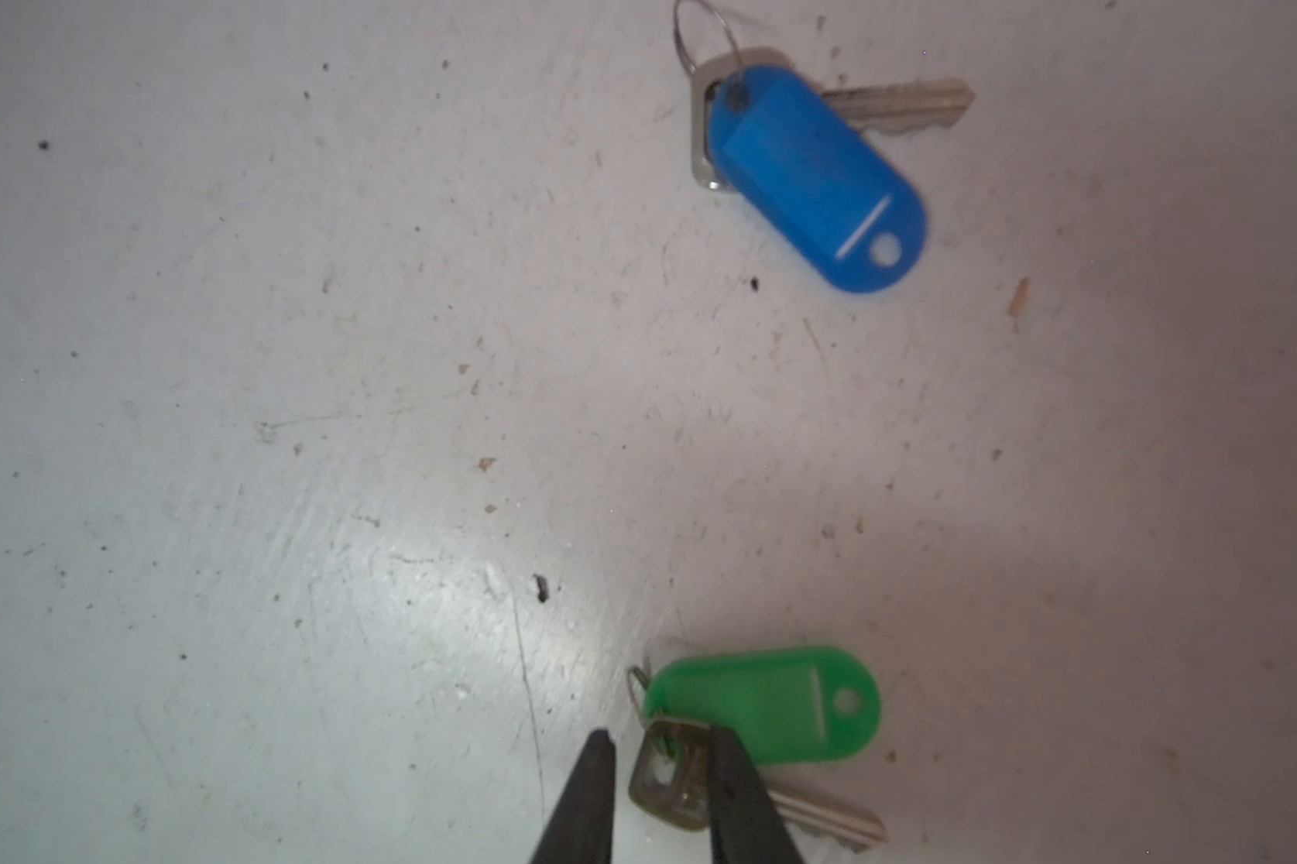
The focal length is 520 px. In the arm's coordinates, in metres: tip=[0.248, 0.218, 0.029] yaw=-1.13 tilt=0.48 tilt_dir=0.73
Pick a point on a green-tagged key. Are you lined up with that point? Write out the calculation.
Green-tagged key: pixel (770, 708)
Spot straight below the gripper: (656, 727)
Gap right in the picture ≈ 0.022 m
Gap up in the picture ≈ 0.005 m
Picture right, in the arm's axes = (cos(yaw), sin(yaw)) = (cos(-1.13), sin(-1.13)) = (0.427, -0.904)
Picture up, in the arm's axes = (-sin(yaw), cos(yaw)) = (0.904, 0.427)
Move = gap right · picture right + gap up · picture up = 0.022 · (0.427, -0.904) + 0.005 · (0.904, 0.427) = (0.014, -0.018) m
Target = tip + move = (0.248, 0.218) + (0.014, -0.018) = (0.262, 0.200) m
Distance to move = √(0.014² + (-0.018)²) = 0.023 m
Lined up (within 0.02 m)? 0.023 ≥ 0.02, so no
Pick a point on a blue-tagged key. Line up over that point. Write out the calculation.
Blue-tagged key: pixel (815, 179)
Spot straight below the gripper: (656, 727)
Gap right in the picture ≈ 0.031 m
Gap up in the picture ≈ 0.100 m
Picture right, in the arm's axes = (cos(yaw), sin(yaw)) = (cos(-1.13), sin(-1.13)) = (0.427, -0.904)
Picture up, in the arm's axes = (-sin(yaw), cos(yaw)) = (0.904, 0.427)
Move = gap right · picture right + gap up · picture up = 0.031 · (0.427, -0.904) + 0.100 · (0.904, 0.427) = (0.104, 0.015) m
Target = tip + move = (0.248, 0.218) + (0.104, 0.015) = (0.352, 0.233) m
Distance to move = √(0.104² + 0.015²) = 0.105 m
Already lined up (within 0.02 m)? 0.105 ≥ 0.02, so no
